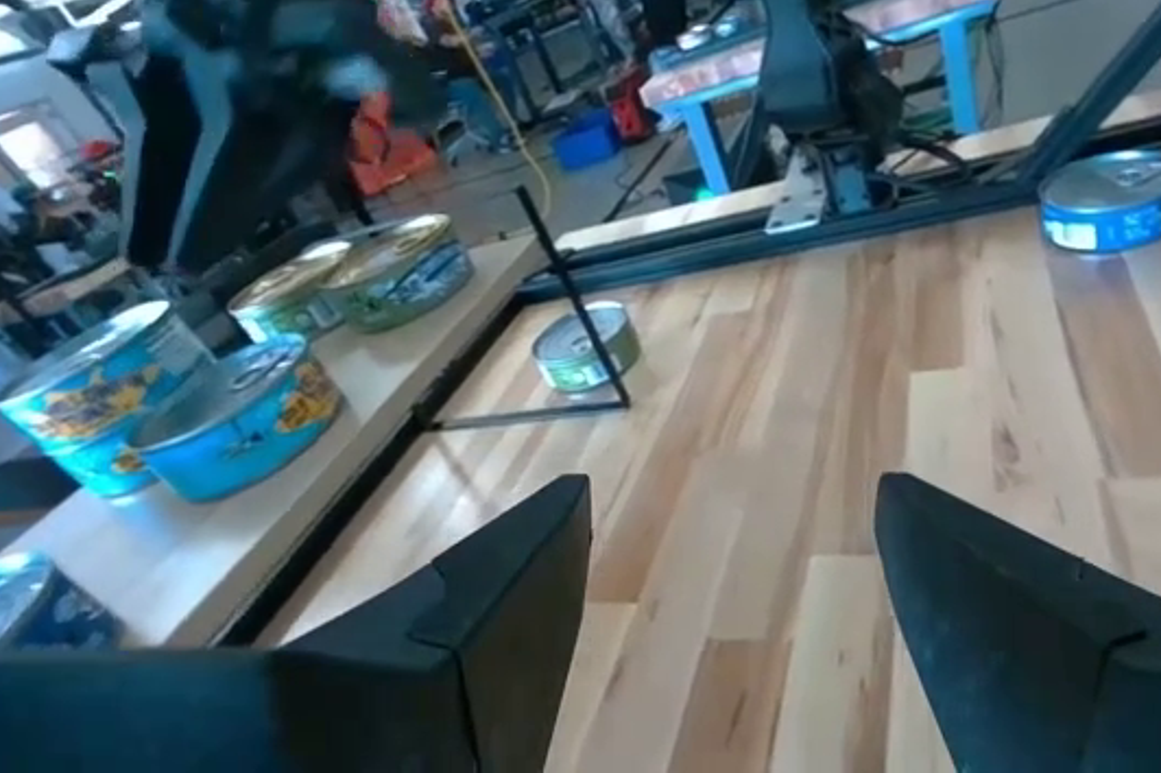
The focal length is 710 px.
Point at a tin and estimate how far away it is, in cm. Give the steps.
Position in the image: (404, 269)
Opposite edges: (335, 305), (458, 243)
Size in the image = sqrt((458 - 335)^2 + (305 - 243)^2) = 138 px
Physical size ≈ 7.8 cm
Distance from the camera = focal length * physical size / size in the image = 710 * 7.8 / 138 = 40.1 cm
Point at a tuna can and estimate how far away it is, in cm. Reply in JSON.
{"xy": [225, 433], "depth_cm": 29.4}
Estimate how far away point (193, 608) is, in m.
0.245
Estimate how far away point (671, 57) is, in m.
1.675
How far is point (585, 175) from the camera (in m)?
4.483
